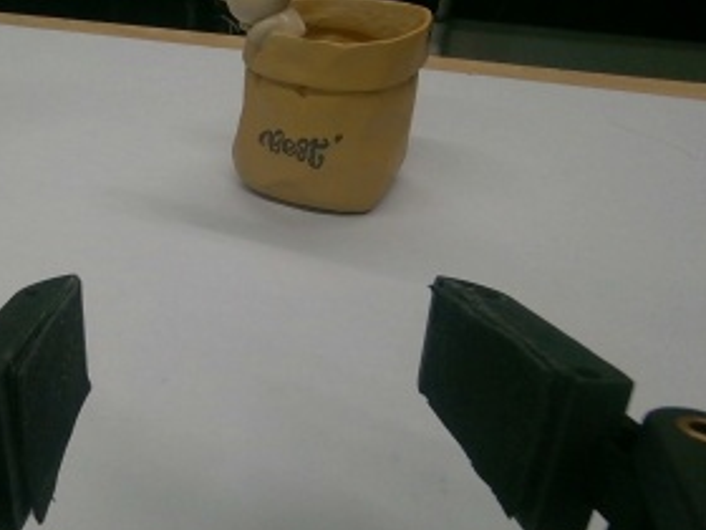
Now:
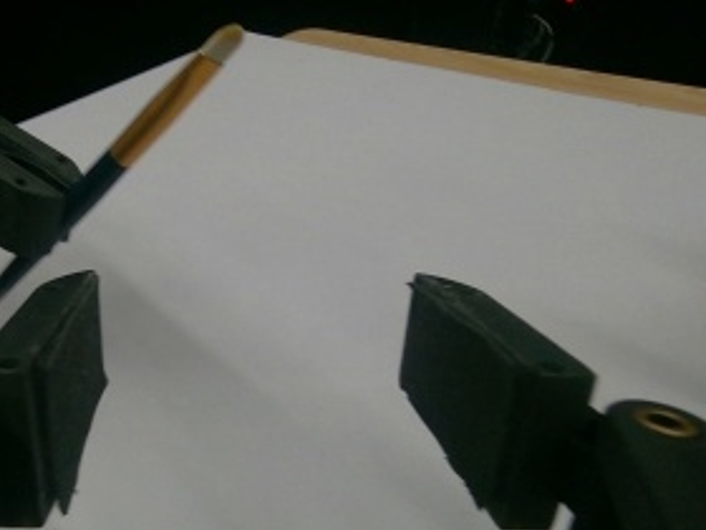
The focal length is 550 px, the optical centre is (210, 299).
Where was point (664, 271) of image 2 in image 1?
[200, 149]
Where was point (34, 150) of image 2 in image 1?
moved
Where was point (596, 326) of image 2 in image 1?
[141, 192]
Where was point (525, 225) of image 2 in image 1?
[109, 134]
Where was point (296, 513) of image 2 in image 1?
out of view
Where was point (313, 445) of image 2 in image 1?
out of view
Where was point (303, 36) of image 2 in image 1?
out of view
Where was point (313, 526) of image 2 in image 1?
out of view
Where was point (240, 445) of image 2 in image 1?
out of view
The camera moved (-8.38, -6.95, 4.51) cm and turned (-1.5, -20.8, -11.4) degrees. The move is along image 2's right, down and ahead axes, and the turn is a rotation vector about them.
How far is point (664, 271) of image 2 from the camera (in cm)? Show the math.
Match in image 1: (200, 149)
Lens distortion: small
Corrected for the turn = (200, 149) rotated by (1.5, 20.8, 11.4) degrees = (442, 144)
Shift in x = 442 - 664 = -222 px
Pixels from centre = 442 - 210 = 232 px
Depth = (focal length * move right - pixels from centre * move ahead) / shift = (550 * (-8.38) - 232 * 4.51) / (-222) = (-4609 - 1046.32) / (-222) = -5655.32 / (-222) = 25.5 cm
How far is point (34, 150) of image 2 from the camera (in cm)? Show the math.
Match in image 1: it moved, so can't triangulate
Depth by eye ~ 15.8 cm
